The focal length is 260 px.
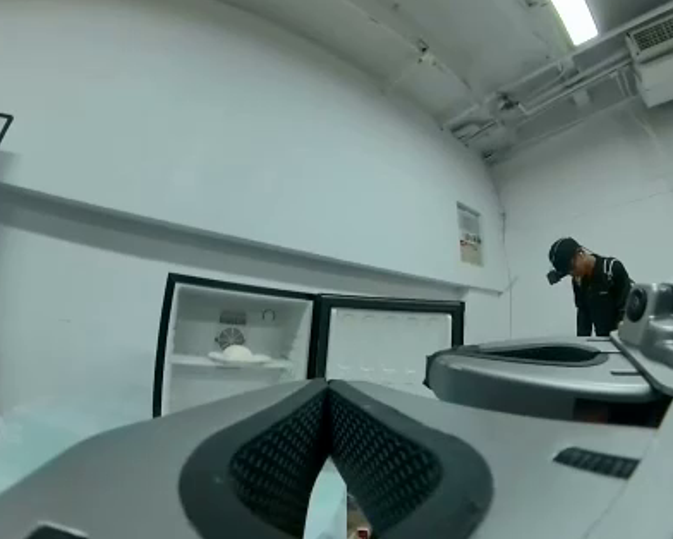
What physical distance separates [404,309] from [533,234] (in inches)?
97.73

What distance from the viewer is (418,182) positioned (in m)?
1.894

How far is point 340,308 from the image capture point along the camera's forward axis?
0.719m

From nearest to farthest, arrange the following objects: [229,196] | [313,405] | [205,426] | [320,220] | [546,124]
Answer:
[205,426]
[313,405]
[229,196]
[320,220]
[546,124]

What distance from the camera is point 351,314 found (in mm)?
716

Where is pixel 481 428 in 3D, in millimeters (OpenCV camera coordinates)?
(41, 46, 63)

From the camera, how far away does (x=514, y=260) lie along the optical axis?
2.457m

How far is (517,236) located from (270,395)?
10.164 feet

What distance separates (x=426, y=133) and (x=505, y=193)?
1294 mm

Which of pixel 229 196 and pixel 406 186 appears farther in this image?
pixel 406 186

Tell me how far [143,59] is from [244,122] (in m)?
0.696

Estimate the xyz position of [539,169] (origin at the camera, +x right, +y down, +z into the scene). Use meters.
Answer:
(2.196, -1.039, 2.241)

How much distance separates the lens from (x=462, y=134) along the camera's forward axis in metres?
2.399

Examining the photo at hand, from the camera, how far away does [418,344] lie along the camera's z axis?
0.685 metres

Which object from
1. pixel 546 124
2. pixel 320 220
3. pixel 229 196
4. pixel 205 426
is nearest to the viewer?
pixel 205 426

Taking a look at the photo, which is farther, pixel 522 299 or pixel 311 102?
pixel 522 299

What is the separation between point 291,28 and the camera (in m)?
1.456

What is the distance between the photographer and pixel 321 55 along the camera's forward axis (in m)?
1.586

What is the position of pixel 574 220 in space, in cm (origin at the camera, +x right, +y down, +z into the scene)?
(226.1, -41.8, 192.8)

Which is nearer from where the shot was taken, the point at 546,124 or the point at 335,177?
the point at 335,177

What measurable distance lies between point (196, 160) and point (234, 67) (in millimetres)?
691

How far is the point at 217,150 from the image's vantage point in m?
1.122

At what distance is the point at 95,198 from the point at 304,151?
3.525 feet
